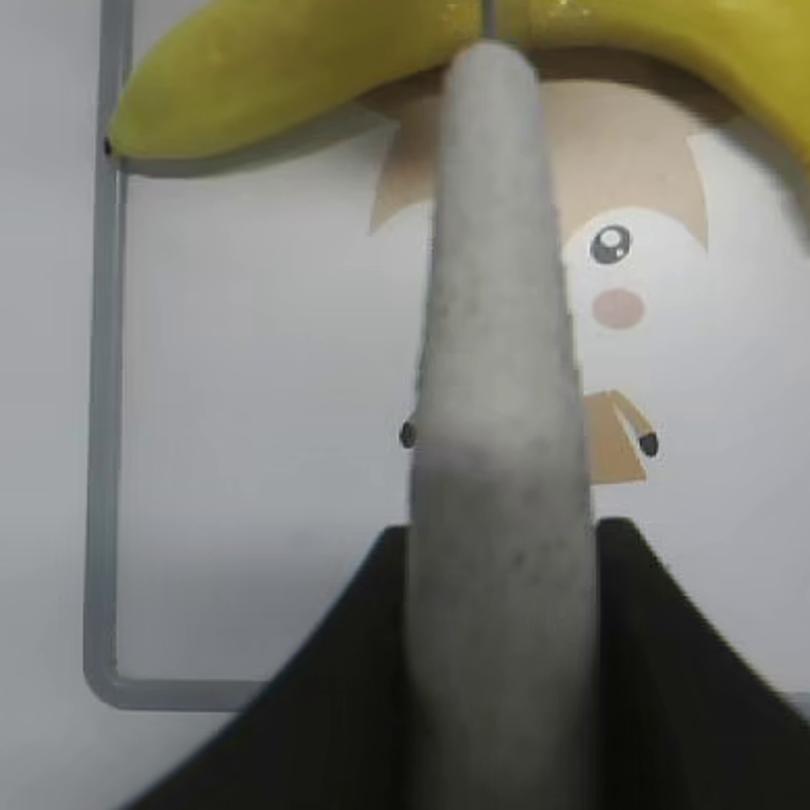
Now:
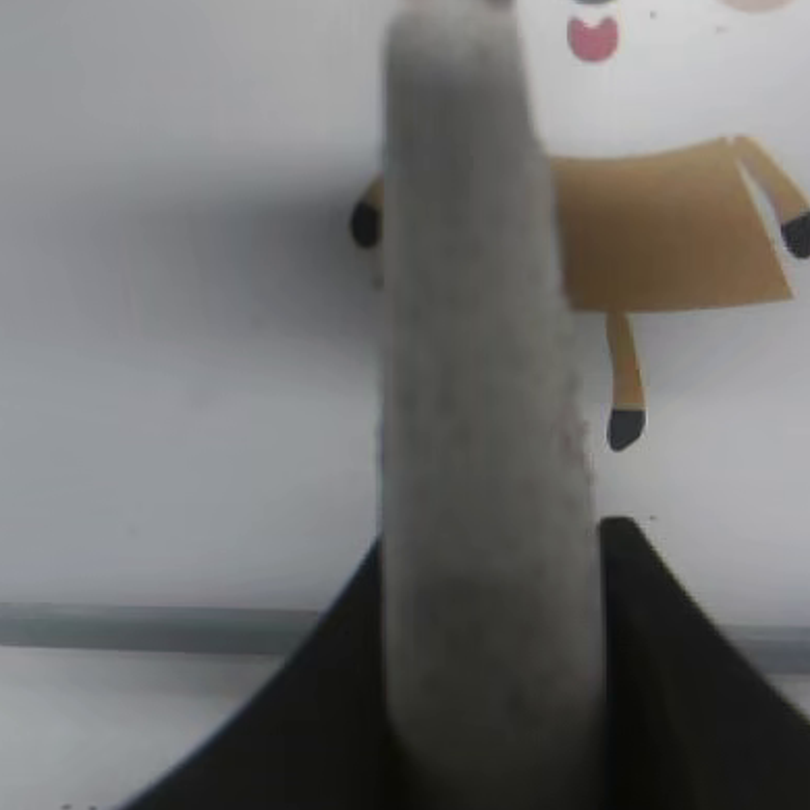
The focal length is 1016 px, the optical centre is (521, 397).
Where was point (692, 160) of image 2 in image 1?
[589, 403]
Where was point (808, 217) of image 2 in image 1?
[652, 434]
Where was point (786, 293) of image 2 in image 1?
[642, 476]
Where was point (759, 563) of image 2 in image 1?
hidden
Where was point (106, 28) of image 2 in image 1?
[278, 331]
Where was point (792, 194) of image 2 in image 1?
[643, 422]
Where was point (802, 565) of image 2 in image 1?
hidden
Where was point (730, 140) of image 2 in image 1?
[608, 393]
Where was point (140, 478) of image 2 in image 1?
[258, 592]
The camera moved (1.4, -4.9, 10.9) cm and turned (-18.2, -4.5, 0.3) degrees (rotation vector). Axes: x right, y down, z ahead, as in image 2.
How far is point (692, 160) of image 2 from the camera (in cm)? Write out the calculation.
Same point in image 1: (589, 403)
Lens distortion: small
Without the rotation = (589, 403) rotated by (18.2, 4.5, -0.3) degrees = (675, 67)
Disparity in y = 67 - 160 = -93 px
Pixels from centre = 67 - 397 = -330 px
Depth = (focal length * move down - pixels from centre * move ahead) / disparity = (1016 * (-4.9) - (-330) * 10.9) / (-93) = (-4978.4 - (-3597)) / (-93) = -1381.4 / (-93) = 14.9 cm
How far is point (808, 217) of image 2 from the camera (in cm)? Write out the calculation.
Same point in image 1: (652, 434)
Lens distortion: small
Without the rotation = (652, 434) rotated by (18.2, 4.5, -0.3) degrees = (741, 101)
Disparity in y = 101 - 217 = -116 px
Pixels from centre = 101 - 397 = -296 px
Depth = (focal length * move down - pixels from centre * move ahead) / disparity = (1016 * (-4.9) - (-296) * 10.9) / (-116) = (-4978.4 - (-3226.4)) / (-116) = -1752 / (-116) = 15.1 cm
